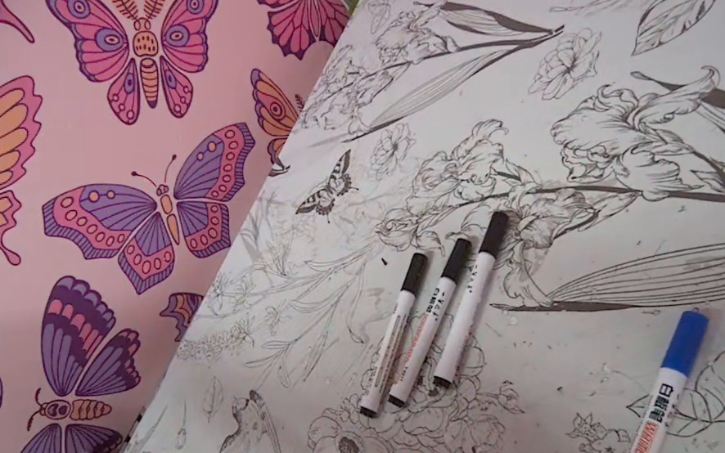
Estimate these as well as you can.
1. Distance of the capped blue pen at (649, 432) from the lens?
30.9 cm
2. what depth is the point at (280, 263) at
61.9 cm
3. If I'm looking through this camera, how far away is the point at (367, 414)?
43.7 cm
4. What depth does the camera see the point at (618, 437) at?
32.9 cm
5. The point at (720, 393) — depth?
31.2 cm
6. closer one? the point at (156, 131) / the point at (412, 312)
the point at (412, 312)
7. what depth is the point at (401, 17) at
70.4 cm
